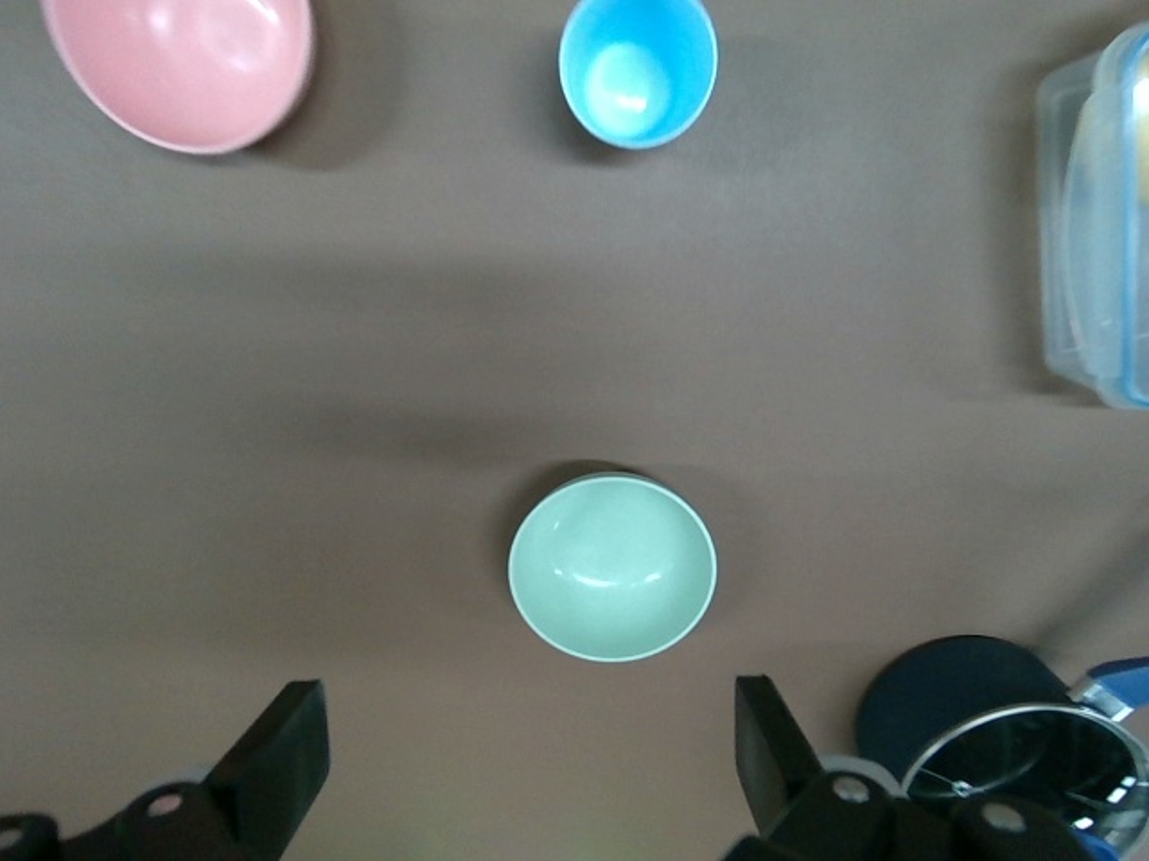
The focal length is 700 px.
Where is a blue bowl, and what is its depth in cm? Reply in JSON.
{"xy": [636, 58], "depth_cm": 39.8}
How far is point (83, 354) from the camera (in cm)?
46.7
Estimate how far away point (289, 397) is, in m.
0.47
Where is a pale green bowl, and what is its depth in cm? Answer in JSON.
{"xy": [613, 556], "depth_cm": 50.0}
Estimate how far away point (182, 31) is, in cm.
38.6
